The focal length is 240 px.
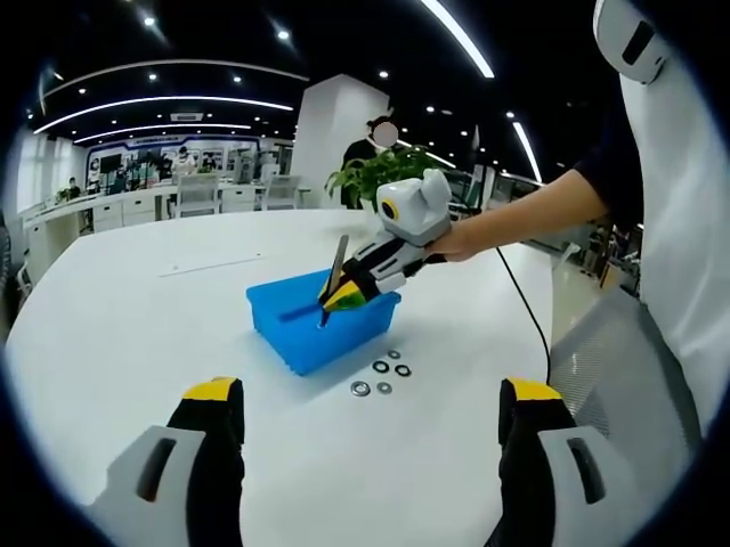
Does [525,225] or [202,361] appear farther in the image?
[525,225]

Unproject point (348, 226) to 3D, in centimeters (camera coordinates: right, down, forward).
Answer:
(-8.8, -19.4, 96.2)

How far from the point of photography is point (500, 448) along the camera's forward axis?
155 millimetres

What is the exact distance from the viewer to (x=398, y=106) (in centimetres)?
360.2

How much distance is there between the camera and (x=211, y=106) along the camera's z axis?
3.564 m

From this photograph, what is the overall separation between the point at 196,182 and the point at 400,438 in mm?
2603

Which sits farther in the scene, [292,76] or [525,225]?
[292,76]

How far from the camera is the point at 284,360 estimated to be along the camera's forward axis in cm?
23.3

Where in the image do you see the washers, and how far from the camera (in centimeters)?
[379,367], 25.6 centimeters

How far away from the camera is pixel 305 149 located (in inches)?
131.72

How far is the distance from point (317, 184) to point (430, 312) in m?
3.281

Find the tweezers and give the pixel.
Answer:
[339,260]

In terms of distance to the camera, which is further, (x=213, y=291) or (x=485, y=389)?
(x=213, y=291)

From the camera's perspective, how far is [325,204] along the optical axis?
123.77 inches

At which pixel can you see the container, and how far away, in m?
(309, 343), 0.211 m

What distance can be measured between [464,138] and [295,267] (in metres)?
5.211

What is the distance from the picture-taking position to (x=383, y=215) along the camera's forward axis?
290 mm

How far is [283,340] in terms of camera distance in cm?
20.8

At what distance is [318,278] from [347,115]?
3.566 metres

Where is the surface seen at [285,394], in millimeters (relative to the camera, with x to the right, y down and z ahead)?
(-79, 114, 196)
